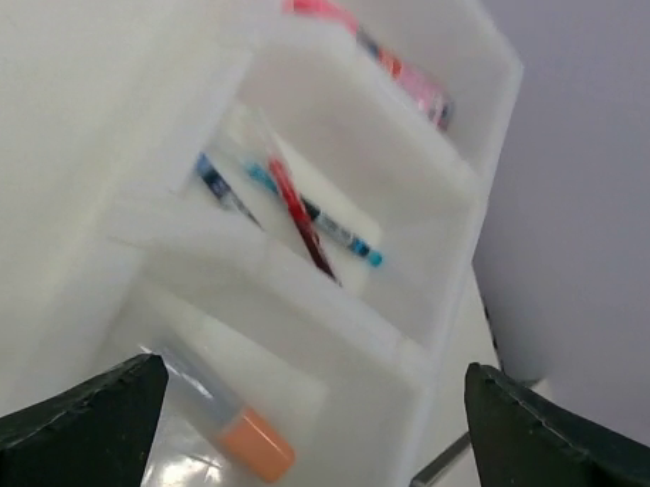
(1) Would you need to slide right to line up with the stubby pink-orange tube @ [236, 426]? Return a boolean.
Solution: false
